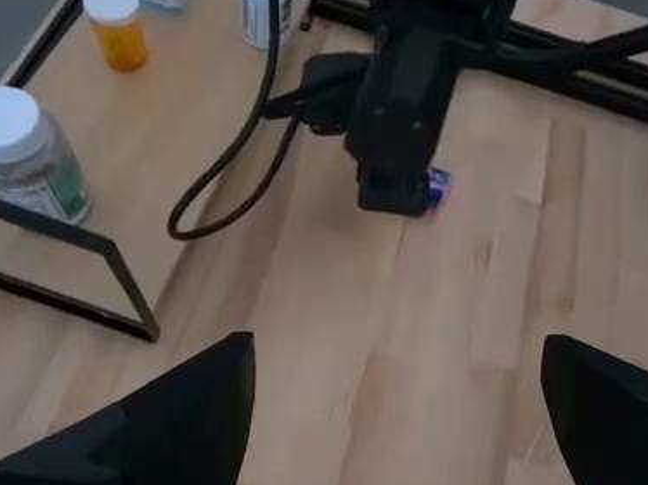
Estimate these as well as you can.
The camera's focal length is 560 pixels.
<question>Advance the TCP 24 inches along its approach direction: would it remain short of the white cap at 0,122? Write 1 for yes and 0 for no.</question>
<answer>0</answer>
<question>How far do I shift left or right to line up with the white cap at 0,122 (inches)?</question>
<answer>left 9.5 inches</answer>
<question>Looking through the gripper camera, what's the vertical distance between the gripper's aim line and the white cap at 0,122 (inches)?</question>
<answer>up 0.8 inches</answer>
